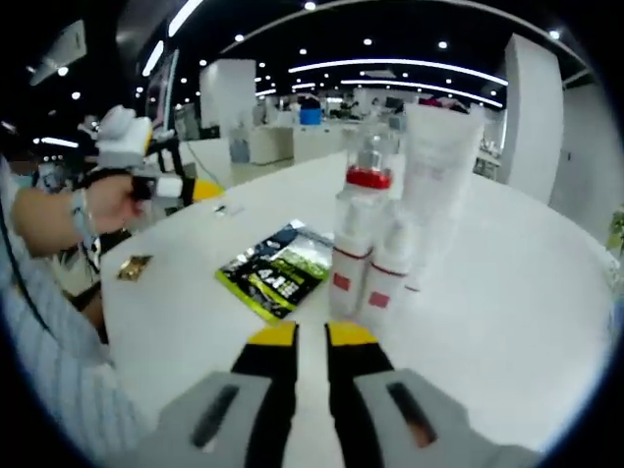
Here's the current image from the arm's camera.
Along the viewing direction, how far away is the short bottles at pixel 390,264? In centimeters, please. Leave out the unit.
12.7
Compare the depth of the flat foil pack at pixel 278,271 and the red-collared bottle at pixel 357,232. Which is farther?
flat foil pack
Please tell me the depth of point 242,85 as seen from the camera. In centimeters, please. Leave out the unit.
321.1
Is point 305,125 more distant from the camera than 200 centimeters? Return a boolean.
true
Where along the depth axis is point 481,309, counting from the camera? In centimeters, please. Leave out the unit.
17.7
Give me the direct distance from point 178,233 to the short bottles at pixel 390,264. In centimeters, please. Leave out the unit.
37.2
